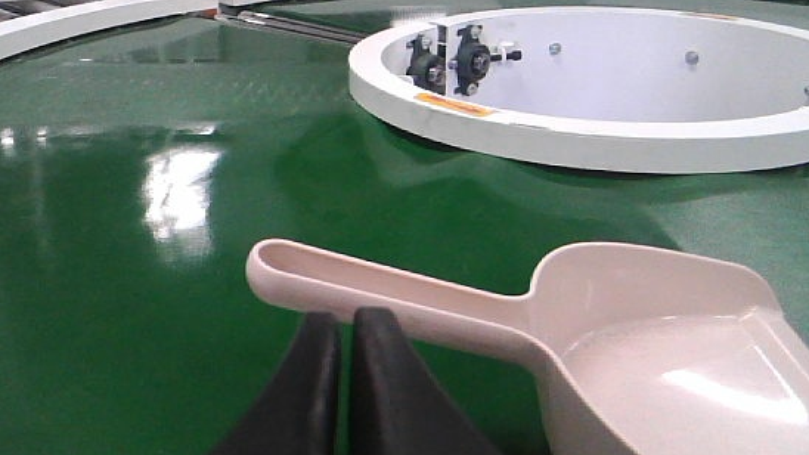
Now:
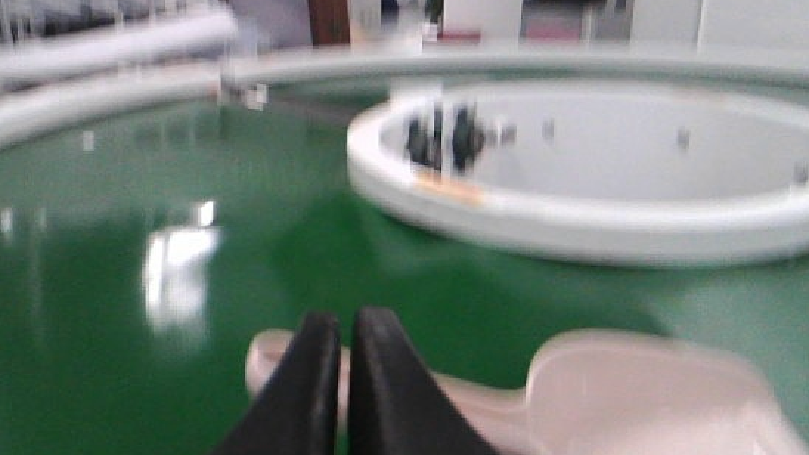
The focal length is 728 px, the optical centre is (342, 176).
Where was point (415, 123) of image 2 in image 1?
[418, 43]
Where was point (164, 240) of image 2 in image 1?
[165, 153]
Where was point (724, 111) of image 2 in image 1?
[734, 29]
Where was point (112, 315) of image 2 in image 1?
[115, 224]
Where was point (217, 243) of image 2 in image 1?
[219, 156]
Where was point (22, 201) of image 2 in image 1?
[20, 117]
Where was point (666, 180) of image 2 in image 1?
[672, 101]
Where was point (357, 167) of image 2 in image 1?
[360, 83]
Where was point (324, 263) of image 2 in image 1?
[326, 176]
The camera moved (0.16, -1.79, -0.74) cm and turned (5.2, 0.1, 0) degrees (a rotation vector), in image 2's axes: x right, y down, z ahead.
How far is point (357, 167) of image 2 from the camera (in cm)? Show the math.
Same point in image 1: (360, 83)
Lens distortion: small
Corrected for the turn = (360, 83) rotated by (-5.2, -0.1, 0) degrees = (359, 150)
Disparity in y = 150 - 167 = -17 px
Pixels from centre = 150 - 176 = -26 px
Depth = (focal length · move down - pixels from centre · move ahead) / disparity = (728 · (-1.79) - (-26) · (-0.74)) / (-17) = (-1303.12 - 19.24) / (-17) = -1322.36 / (-17) = 77.8 cm
